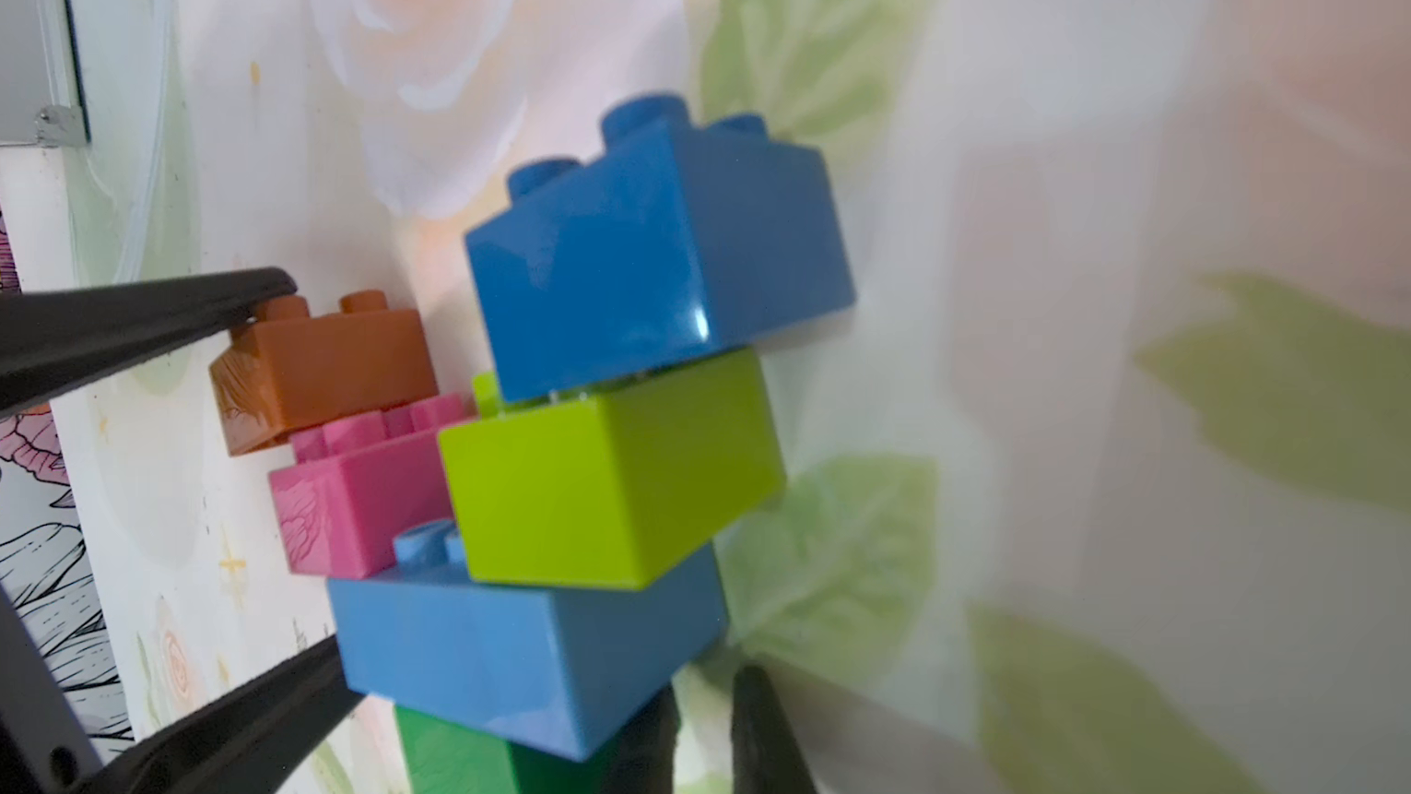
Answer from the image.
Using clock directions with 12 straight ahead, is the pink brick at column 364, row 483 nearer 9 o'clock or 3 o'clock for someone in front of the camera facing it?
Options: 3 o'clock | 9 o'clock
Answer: 3 o'clock
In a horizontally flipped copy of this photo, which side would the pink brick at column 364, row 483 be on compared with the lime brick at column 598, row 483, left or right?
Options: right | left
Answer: right
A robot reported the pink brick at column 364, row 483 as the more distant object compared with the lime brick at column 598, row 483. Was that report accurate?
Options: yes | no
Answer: yes
